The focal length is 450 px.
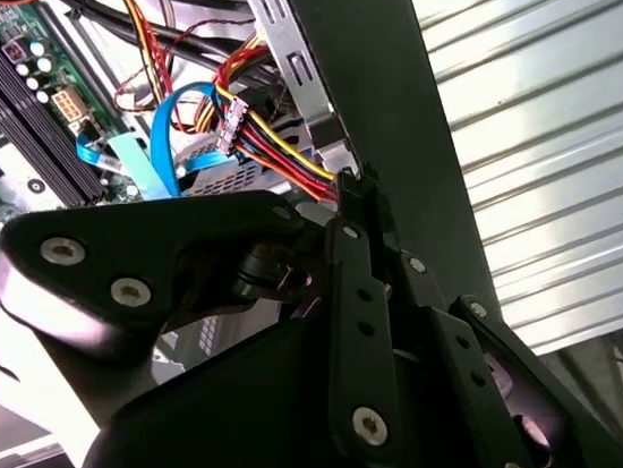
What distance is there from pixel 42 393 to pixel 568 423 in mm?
100

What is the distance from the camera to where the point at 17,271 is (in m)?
0.07

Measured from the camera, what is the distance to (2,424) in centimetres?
29.4

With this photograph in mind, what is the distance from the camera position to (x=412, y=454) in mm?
72

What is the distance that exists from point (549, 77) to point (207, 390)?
1.159ft

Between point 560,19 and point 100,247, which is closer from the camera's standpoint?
point 100,247

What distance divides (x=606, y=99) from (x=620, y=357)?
44.1cm

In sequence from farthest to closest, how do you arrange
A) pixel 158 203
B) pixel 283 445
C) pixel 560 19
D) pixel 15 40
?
pixel 560 19 > pixel 15 40 > pixel 158 203 > pixel 283 445

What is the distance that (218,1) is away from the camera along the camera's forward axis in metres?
0.29

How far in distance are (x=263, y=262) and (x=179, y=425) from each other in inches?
2.12

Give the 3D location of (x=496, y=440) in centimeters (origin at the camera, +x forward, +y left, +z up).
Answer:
(7.2, -3.0, -3.4)

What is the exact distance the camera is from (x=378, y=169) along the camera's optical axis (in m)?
0.17

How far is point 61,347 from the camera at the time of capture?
7.1cm

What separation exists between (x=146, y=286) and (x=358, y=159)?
4.40 inches

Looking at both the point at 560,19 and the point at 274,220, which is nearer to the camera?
the point at 274,220

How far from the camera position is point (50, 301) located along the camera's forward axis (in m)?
0.07

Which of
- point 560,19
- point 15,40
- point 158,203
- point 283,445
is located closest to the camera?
point 283,445

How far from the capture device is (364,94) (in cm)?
15.6

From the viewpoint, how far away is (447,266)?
7.78 inches

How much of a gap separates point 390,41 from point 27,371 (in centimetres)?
13.4

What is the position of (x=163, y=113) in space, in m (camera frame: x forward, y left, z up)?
(0.163, 0.053, 0.043)

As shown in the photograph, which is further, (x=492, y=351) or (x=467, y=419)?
(x=492, y=351)

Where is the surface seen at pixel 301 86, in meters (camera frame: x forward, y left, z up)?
(0.159, 0.003, 0.052)
